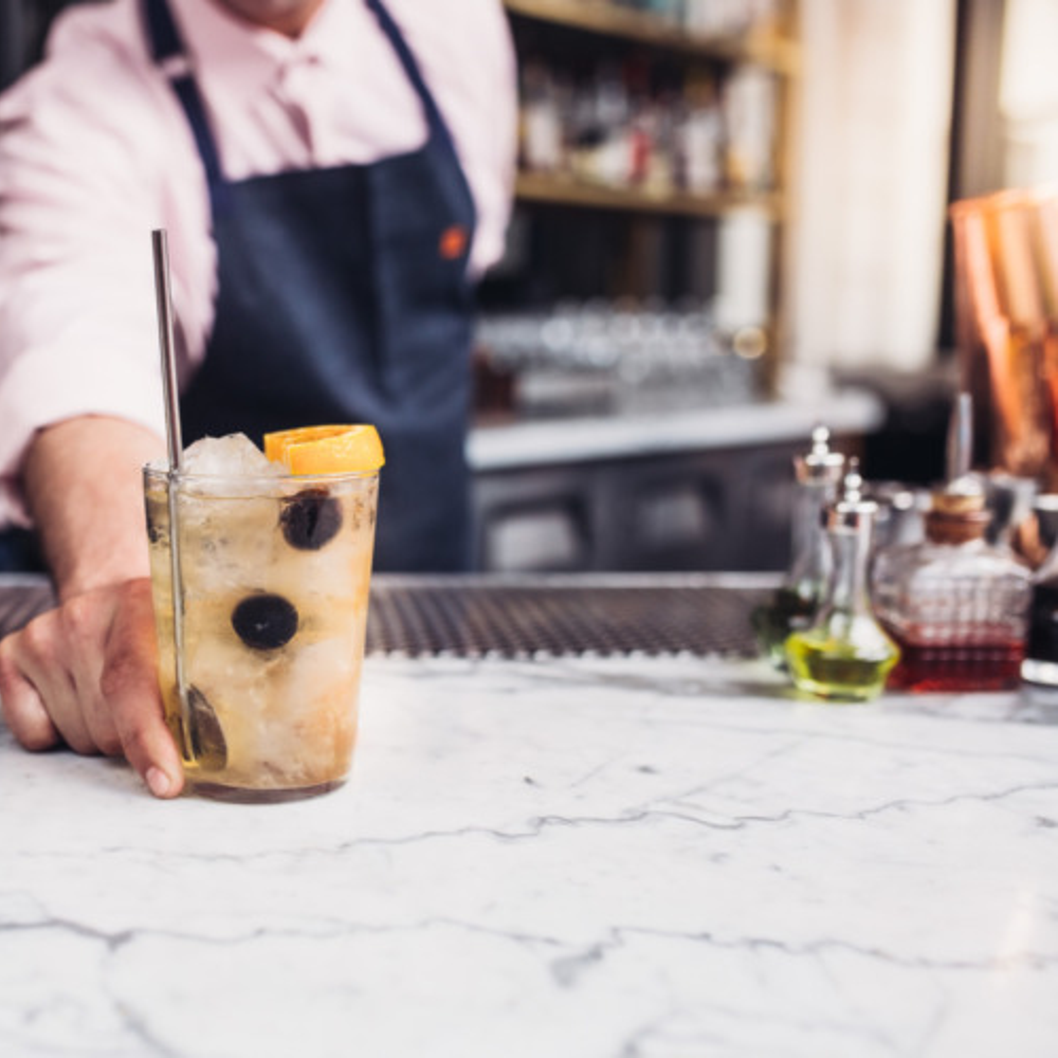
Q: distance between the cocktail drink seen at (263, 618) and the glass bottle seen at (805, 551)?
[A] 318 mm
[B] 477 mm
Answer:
A
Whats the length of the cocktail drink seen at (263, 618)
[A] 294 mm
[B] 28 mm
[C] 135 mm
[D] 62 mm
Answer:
C
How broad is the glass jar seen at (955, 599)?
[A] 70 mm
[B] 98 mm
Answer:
A
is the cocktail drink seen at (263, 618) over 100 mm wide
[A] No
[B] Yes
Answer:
A
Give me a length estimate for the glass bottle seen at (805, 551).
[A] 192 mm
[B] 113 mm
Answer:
B
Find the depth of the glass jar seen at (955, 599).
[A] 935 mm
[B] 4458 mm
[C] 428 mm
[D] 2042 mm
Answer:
A
